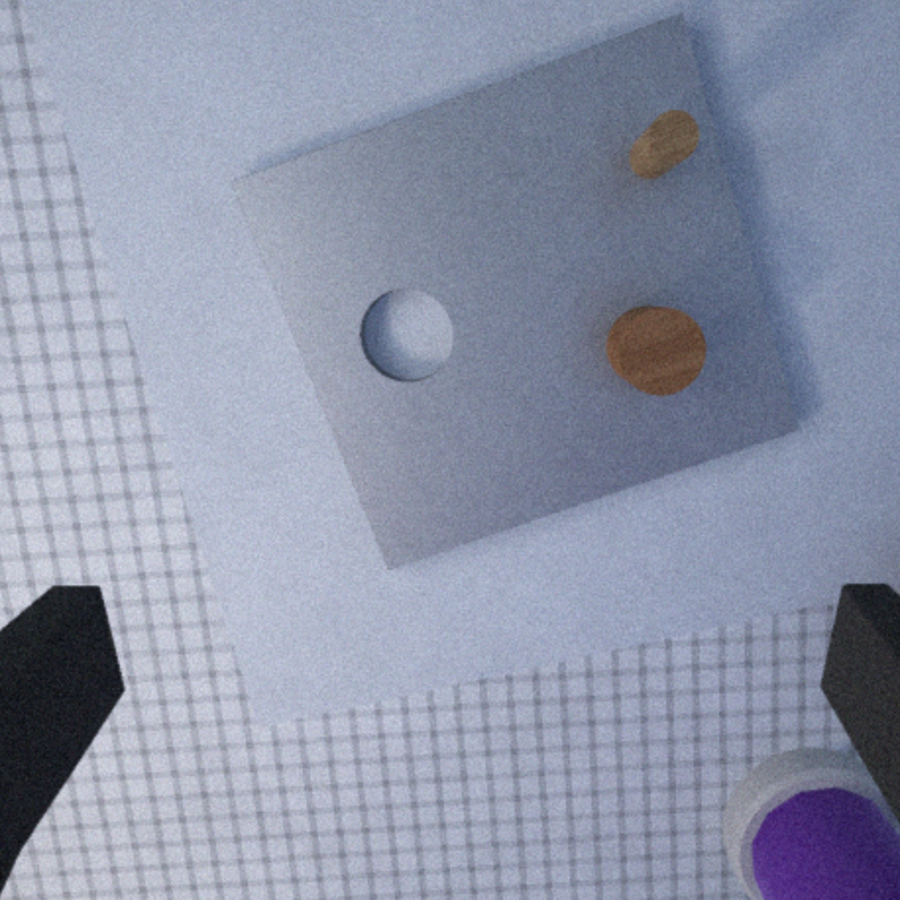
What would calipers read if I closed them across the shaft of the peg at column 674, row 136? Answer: about 1.8cm
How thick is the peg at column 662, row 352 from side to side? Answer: about 3.5cm
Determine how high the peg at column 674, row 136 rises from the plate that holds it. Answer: about 4.5cm
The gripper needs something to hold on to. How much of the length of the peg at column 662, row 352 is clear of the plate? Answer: about 3.6cm
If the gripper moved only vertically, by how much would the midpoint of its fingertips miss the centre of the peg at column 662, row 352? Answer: about 7.1cm
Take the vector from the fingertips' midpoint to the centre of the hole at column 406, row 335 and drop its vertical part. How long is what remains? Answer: about 4.5cm
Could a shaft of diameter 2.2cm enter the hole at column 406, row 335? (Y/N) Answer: Y
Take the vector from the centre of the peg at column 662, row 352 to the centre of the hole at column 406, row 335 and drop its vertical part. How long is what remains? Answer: about 10.7cm
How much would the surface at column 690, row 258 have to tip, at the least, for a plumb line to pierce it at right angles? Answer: about 0°
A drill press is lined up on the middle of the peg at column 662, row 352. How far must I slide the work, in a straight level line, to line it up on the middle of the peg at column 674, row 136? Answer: about 8.0cm
